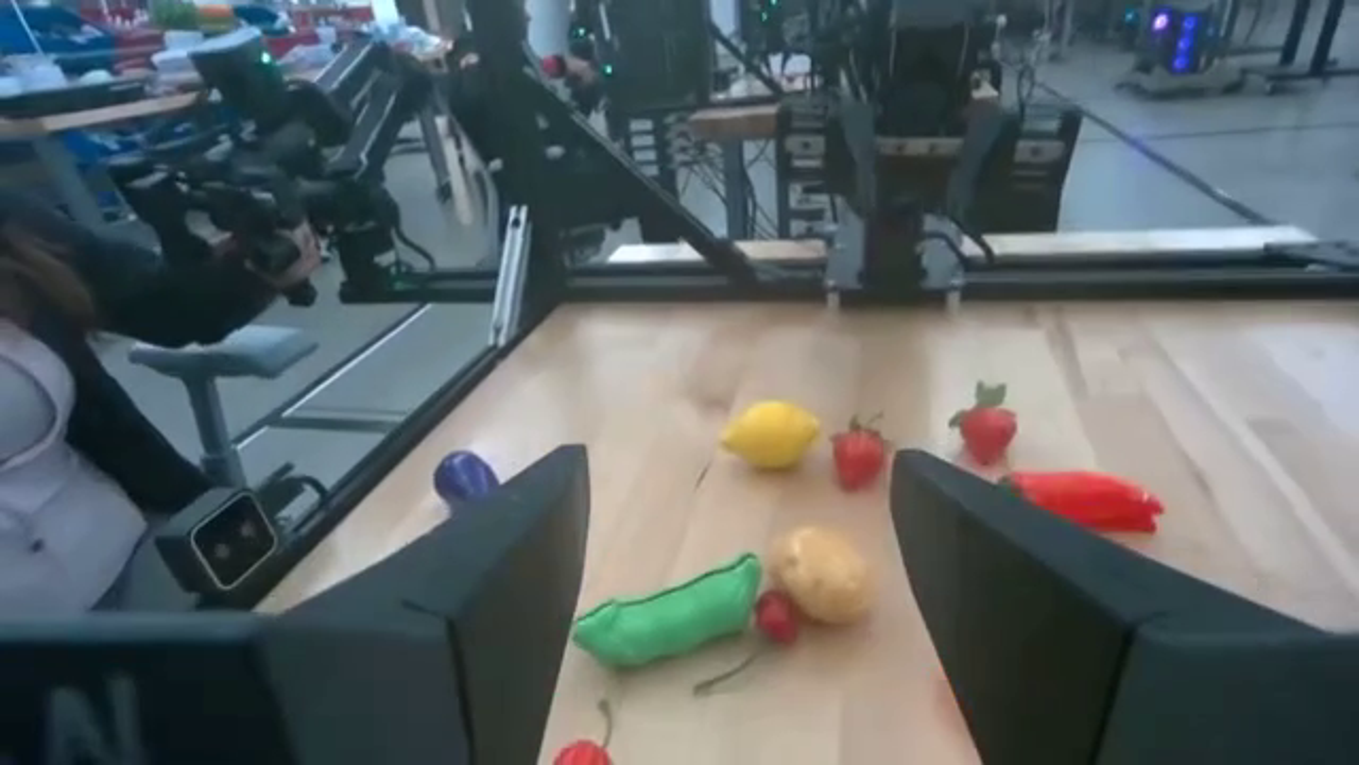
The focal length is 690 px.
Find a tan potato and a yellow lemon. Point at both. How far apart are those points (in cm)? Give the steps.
Tan potato: at (818, 566), depth ~ 32.3 cm
Yellow lemon: at (771, 434), depth ~ 43.2 cm
Offset in the image plane ~ 5.4 cm
Depth offset = 43.2 - 32.3 = 10.9 cm
Total distance = sqrt(offset in the image plane**2 + depth offset**2) = sqrt(5.4**2 + 10.9**2) = 12.2 cm
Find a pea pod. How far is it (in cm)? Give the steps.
Pixel: (640, 630)
Opposite edges: (583, 648), (756, 589)
Size in the image = sqrt((756 - 583)**2 + (648 - 589)**2) = 183 px
True size ~ 8.5 cm
Distance = focal length * true size / size in the image = 690 * 8.5 / 183 = 32.0 cm
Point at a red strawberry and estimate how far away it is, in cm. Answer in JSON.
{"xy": [988, 426], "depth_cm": 42.5}
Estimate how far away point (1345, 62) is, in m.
4.505
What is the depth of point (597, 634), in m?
0.314
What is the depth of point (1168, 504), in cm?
37.7
